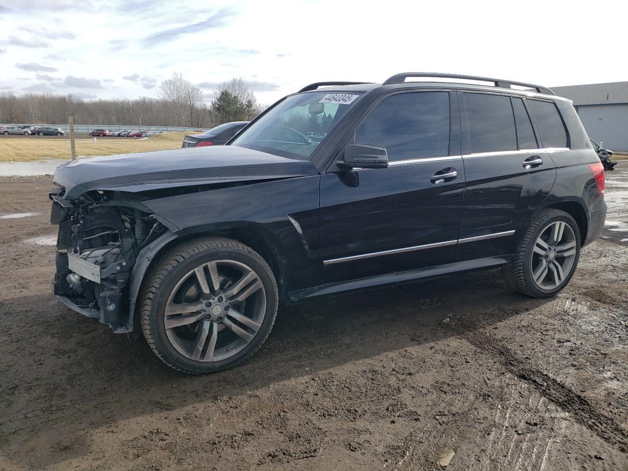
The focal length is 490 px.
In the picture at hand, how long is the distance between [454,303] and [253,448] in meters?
2.76

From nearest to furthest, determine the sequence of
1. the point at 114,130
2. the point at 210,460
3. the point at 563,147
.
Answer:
1. the point at 210,460
2. the point at 563,147
3. the point at 114,130

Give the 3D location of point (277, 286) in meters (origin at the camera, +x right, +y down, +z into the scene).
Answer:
(-0.26, 0.37, 3.60)

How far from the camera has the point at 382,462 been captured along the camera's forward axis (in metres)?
2.47

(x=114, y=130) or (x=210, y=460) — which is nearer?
(x=210, y=460)

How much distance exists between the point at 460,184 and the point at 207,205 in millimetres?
2106

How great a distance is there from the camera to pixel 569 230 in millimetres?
4863

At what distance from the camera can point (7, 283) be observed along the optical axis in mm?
5016

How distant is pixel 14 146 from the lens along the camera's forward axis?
3188 centimetres

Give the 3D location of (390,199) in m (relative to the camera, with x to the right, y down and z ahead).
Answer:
(0.58, -0.27, 3.69)

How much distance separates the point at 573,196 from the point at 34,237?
6.92 meters

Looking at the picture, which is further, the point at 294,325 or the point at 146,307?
the point at 294,325

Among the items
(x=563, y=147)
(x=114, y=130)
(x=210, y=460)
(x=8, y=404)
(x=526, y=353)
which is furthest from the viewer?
(x=114, y=130)

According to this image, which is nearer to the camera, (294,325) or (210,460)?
(210,460)

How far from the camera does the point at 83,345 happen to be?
3652 millimetres

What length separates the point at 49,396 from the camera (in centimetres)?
300

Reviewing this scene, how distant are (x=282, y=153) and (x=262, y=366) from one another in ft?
5.25

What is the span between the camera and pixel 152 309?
3031 mm

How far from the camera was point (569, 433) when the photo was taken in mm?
2723

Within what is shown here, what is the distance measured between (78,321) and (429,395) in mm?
2870

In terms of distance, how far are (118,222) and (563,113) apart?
440cm

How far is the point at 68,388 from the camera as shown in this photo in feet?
10.1

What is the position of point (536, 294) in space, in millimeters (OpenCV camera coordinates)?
(2173, 574, 4805)
